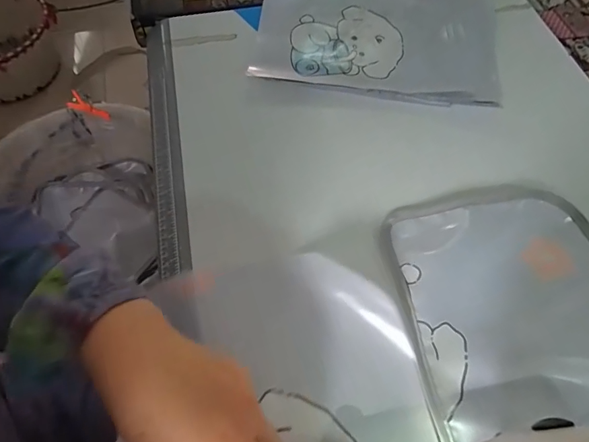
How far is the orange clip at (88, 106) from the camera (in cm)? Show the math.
Edges: (71, 92), (110, 118)
Real size ≈ 9.5 cm
Size in pixels = √((110 - 71)² + (118 - 92)²) = 47 px
Focal length ≈ 410 px
Depth = focal length × real size / size in pixels = 410 × 9.5 / 47 = 82.9 cm
